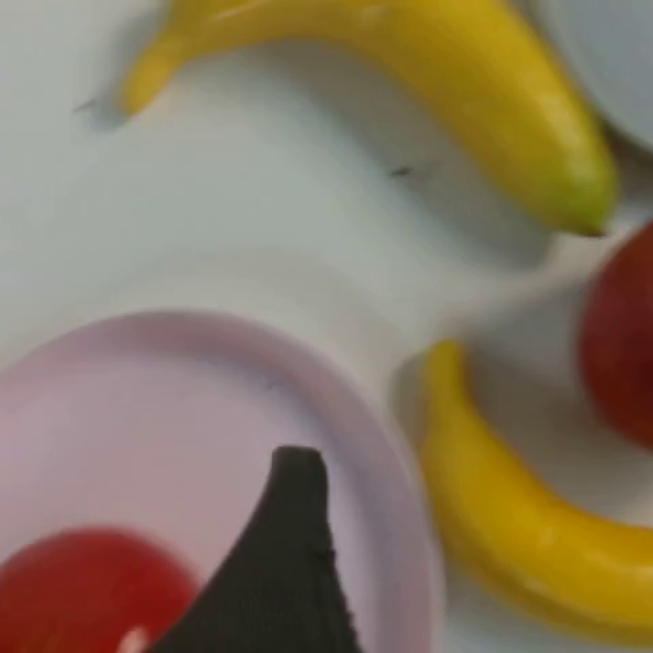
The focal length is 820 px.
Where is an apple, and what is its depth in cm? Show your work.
Position in the image: (637, 336)
Opposite edges: (637, 233), (637, 442)
Span in pixels = 442 − 233 = 209 px
Real span ≈ 6.4 cm
Distance = focal length × real span ÷ span in pixels = 820 × 6.4 ÷ 209 = 25.1 cm
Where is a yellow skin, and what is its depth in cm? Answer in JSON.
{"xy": [468, 55], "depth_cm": 27.2}
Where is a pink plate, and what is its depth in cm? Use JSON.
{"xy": [142, 422], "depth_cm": 29.6}
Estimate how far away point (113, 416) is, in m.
0.297
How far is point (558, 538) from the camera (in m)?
0.246
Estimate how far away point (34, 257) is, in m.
0.314
